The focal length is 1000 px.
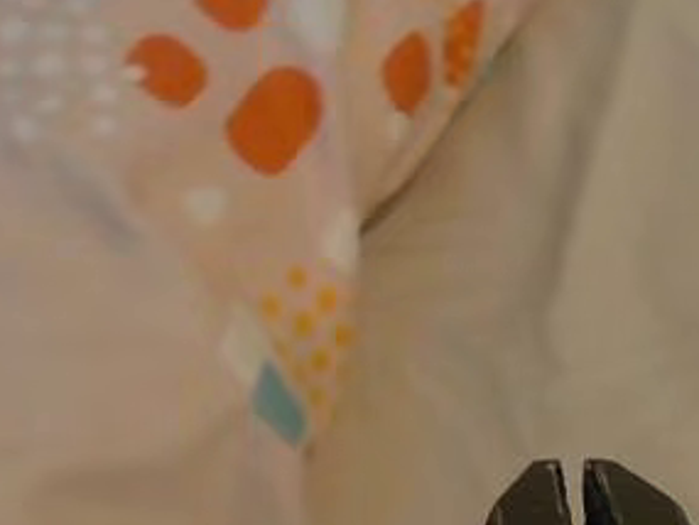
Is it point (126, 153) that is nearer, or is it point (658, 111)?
point (126, 153)

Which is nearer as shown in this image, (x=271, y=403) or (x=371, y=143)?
(x=271, y=403)

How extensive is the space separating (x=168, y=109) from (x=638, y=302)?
0.546 feet

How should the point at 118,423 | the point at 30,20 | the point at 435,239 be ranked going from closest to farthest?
the point at 118,423 < the point at 30,20 < the point at 435,239

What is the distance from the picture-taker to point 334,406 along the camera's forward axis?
1.090ft

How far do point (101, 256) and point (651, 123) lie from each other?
238mm

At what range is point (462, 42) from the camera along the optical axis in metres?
0.38

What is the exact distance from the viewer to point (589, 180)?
38.3 centimetres

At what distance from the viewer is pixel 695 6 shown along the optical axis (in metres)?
0.45

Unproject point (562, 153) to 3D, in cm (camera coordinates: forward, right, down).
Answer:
(39.6, 8.6, -4.4)

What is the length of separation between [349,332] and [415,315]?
41 millimetres

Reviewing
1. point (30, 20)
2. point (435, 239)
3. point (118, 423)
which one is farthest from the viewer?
point (435, 239)

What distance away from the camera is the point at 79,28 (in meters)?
0.29

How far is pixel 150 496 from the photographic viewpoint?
0.23m

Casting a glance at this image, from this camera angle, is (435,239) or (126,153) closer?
(126,153)

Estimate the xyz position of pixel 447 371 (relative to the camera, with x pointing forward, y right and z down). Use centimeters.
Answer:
(33.3, 3.3, 3.7)

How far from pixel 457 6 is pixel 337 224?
0.12 meters

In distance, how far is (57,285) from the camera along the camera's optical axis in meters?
0.25

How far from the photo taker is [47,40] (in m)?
0.29

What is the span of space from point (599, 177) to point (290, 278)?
151 millimetres

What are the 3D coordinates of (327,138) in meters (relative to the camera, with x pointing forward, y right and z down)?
(0.313, -0.006, -0.037)

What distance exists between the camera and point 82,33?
291 mm

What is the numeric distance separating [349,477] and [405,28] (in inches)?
6.09
